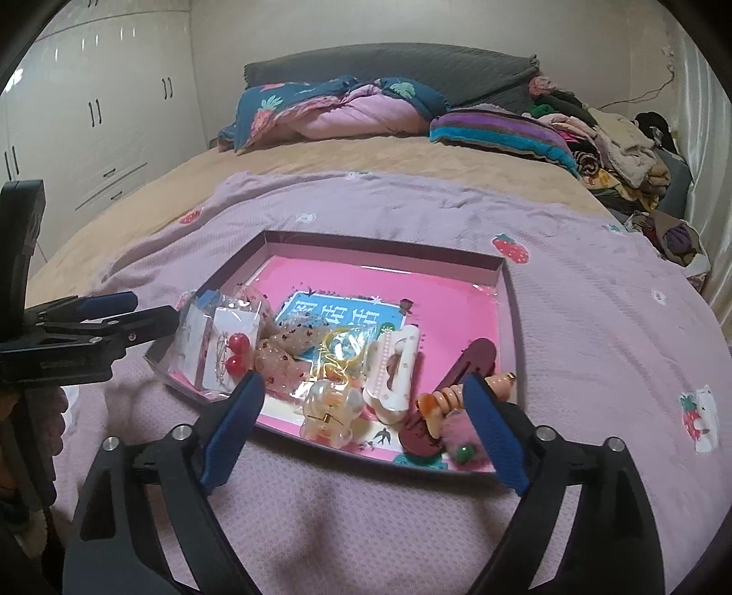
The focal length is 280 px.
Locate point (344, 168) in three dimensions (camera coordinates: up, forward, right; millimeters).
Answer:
(351, 687, -50)

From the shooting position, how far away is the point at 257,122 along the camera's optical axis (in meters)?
1.021

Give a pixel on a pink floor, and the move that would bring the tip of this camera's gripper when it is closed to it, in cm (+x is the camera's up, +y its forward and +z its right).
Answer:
(458,293), offset (4.4, 16.5, 10.1)

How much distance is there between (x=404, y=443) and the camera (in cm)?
16.6

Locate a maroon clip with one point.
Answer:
(462,371)

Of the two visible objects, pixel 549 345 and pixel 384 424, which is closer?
pixel 384 424

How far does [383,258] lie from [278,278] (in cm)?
12.8

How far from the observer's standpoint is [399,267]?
0.324m

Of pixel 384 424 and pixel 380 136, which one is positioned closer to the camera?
pixel 384 424

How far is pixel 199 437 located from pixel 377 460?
0.103 meters

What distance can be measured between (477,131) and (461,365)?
1024 mm

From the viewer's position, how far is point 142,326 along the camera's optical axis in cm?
12.2

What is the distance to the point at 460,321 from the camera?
0.860ft

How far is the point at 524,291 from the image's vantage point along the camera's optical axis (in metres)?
0.281

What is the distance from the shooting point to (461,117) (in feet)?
2.920

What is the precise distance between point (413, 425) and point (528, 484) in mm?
128

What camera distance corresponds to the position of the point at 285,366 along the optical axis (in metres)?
0.206

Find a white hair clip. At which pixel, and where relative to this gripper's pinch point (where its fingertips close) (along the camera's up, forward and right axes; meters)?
[394, 371], offset (-0.013, 0.065, 0.020)

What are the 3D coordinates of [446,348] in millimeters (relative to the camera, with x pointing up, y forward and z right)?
(-42, 238, 73)

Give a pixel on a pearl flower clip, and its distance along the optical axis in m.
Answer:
(327, 410), 0.167 m

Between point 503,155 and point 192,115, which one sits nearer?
point 503,155

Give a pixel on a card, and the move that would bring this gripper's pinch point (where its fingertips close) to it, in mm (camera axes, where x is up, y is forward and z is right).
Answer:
(236, 353), offset (-4, 69, -99)
